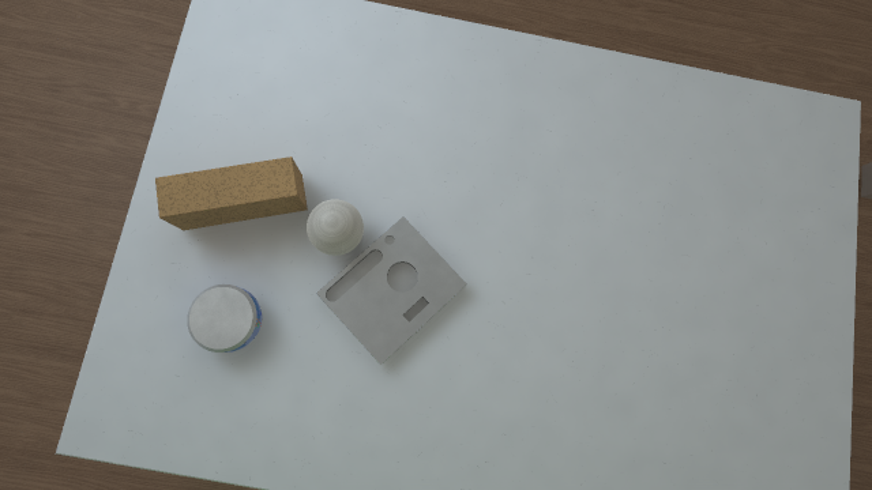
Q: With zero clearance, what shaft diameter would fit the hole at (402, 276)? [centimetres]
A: About 4cm
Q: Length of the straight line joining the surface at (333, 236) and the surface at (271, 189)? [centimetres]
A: About 9cm
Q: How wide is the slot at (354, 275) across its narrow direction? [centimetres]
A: About 2cm
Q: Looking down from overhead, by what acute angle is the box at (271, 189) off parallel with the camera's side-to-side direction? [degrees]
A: About 11°
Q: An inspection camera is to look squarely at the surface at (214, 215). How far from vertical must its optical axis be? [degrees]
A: About 89°
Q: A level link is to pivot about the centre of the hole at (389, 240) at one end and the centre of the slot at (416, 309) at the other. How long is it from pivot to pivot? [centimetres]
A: About 10cm
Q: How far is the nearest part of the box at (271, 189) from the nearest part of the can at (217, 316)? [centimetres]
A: About 9cm
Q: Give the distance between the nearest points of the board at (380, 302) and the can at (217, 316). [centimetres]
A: About 7cm
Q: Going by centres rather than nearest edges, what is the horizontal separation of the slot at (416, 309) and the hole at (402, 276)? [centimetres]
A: About 5cm
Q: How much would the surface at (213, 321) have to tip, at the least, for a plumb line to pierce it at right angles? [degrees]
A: About 0°
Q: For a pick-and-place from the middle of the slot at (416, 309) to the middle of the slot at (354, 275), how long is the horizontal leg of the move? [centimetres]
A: About 9cm
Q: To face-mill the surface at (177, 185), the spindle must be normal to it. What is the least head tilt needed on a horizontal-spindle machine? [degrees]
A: About 90°
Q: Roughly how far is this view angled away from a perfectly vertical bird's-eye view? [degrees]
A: About 11°
